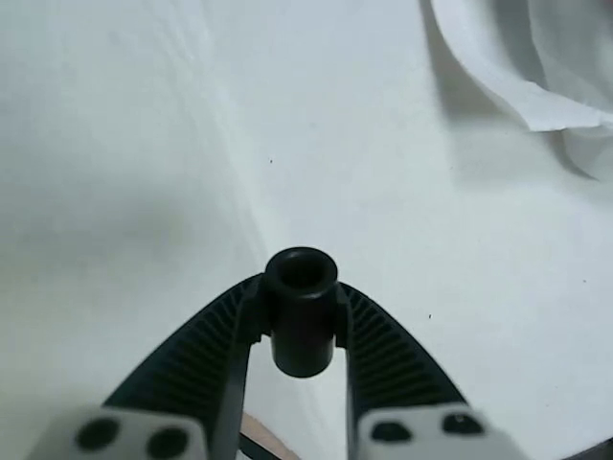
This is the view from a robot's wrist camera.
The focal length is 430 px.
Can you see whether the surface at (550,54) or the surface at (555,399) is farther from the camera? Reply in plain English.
Ranking the surface at (550,54) and the surface at (555,399) by depth, the farther comes out as the surface at (555,399).

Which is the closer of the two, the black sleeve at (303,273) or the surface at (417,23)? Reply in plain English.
Comparing the black sleeve at (303,273) with the surface at (417,23), the nearer to the camera is the black sleeve at (303,273).

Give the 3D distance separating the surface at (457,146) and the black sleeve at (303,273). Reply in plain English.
From the surface at (457,146) to the black sleeve at (303,273) it is 11.6 centimeters.

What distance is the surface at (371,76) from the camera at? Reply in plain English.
The distance between the lens and the surface at (371,76) is 19.8 centimeters.

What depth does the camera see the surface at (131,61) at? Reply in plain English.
The camera depth at the surface at (131,61) is 18.9 centimeters.

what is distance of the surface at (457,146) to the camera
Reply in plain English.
The photo places the surface at (457,146) at a depth of 20.7 centimeters.

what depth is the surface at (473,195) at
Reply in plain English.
From the viewpoint of this photo, the surface at (473,195) is 21.1 centimeters away.

